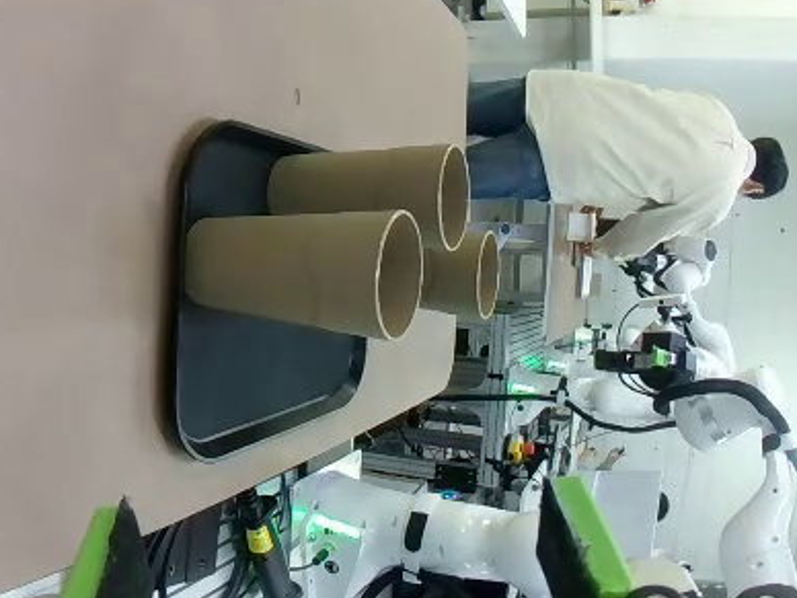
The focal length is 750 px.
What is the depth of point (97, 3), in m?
0.433
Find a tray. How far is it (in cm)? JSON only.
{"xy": [251, 379], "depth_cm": 62.5}
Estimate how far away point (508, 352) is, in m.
2.427
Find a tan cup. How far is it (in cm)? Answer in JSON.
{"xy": [342, 272], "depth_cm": 45.8}
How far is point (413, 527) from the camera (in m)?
0.995
